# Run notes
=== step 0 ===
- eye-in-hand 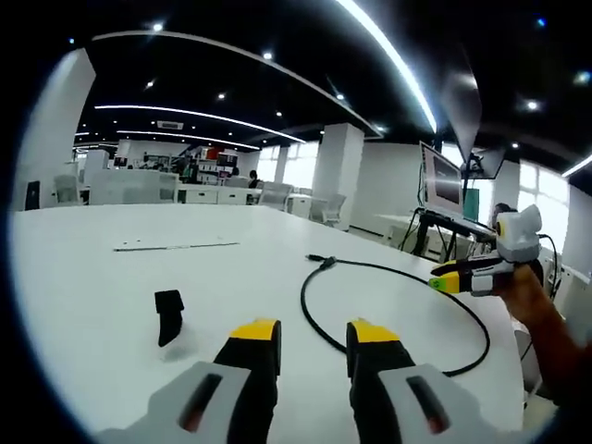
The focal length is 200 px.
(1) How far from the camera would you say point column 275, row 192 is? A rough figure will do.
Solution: approximately 2672 mm
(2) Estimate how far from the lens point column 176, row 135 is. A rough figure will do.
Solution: approximately 5008 mm
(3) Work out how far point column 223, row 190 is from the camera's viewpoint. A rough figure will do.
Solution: approximately 2313 mm
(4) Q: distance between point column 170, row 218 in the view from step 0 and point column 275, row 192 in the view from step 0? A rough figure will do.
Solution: approximately 2185 mm
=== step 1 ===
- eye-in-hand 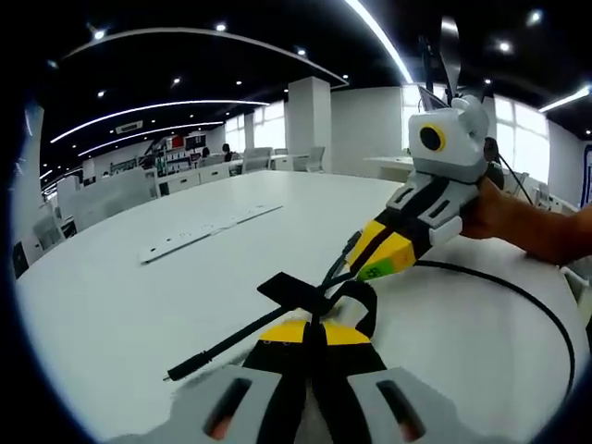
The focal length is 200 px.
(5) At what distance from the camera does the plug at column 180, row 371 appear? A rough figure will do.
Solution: approximately 78 mm
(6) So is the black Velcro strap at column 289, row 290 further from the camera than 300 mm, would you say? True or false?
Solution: false
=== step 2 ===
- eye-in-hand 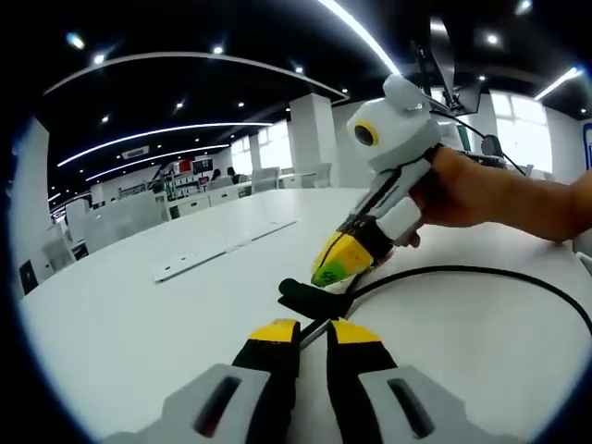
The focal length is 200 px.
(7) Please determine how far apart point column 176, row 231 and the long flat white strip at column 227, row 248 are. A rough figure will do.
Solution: approximately 328 mm
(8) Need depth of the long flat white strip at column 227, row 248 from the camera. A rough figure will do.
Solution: approximately 320 mm
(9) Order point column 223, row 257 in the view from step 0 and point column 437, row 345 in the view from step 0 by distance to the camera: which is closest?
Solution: point column 437, row 345 in the view from step 0
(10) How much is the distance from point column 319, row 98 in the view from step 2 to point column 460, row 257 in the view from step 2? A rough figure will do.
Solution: approximately 4855 mm
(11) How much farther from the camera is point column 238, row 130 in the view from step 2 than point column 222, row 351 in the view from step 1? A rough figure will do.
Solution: 5790 mm
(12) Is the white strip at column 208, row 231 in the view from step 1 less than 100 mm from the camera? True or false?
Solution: false
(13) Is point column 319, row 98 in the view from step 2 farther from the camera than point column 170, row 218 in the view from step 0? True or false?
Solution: true
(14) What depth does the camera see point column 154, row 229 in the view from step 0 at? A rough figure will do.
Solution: approximately 403 mm
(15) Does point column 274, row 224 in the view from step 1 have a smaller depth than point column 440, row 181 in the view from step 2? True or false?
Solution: false
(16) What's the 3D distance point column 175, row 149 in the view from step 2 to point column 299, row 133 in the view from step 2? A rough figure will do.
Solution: approximately 4595 mm
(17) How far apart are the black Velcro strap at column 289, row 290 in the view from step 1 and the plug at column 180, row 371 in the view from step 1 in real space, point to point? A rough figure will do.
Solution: approximately 119 mm
